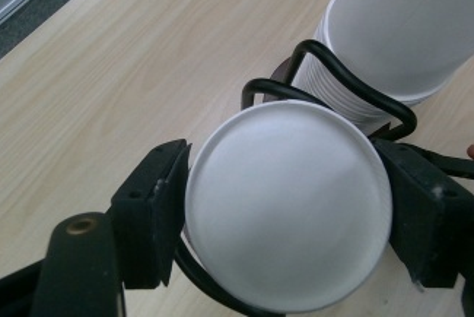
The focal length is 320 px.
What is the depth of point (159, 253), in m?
0.073
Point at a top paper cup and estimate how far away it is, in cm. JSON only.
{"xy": [288, 203], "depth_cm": 8.4}
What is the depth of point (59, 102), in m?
0.260
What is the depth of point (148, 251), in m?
0.071
